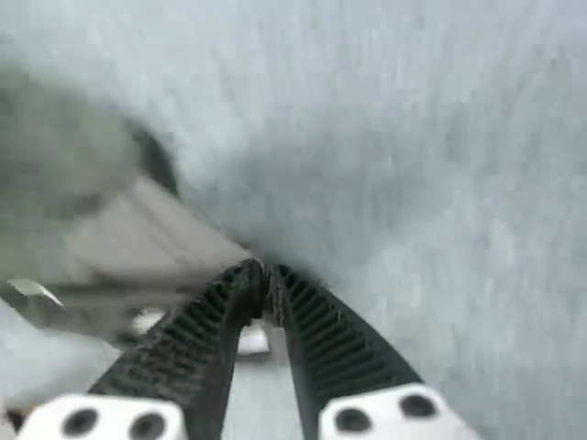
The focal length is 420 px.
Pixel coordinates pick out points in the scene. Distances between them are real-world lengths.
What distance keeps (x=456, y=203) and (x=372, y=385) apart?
0.624 feet

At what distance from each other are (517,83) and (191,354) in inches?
9.11

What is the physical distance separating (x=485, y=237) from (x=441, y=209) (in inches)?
1.24

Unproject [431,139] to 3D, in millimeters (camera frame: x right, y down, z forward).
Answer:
(84, -44, 245)

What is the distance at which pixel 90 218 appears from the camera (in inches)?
10.99

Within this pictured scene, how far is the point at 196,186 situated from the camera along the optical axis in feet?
0.877

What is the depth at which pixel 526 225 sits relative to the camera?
9.77 inches

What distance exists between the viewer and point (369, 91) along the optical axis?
244 mm

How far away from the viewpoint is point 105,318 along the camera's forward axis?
280mm

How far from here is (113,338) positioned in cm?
28.1

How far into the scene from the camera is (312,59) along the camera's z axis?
0.244m

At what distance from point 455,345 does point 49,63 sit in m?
0.314

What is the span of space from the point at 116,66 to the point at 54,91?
0.046 metres

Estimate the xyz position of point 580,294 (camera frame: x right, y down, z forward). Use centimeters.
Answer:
(17.6, 4.8, 25.1)

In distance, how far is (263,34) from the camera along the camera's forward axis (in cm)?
24.5

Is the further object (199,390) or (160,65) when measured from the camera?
(160,65)

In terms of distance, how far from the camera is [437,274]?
25.9 centimetres

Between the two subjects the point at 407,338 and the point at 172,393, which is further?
the point at 407,338

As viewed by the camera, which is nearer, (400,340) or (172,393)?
(172,393)

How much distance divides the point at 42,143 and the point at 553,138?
0.315 m

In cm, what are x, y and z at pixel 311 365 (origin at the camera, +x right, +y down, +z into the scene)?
(0.5, 3.3, 9.1)
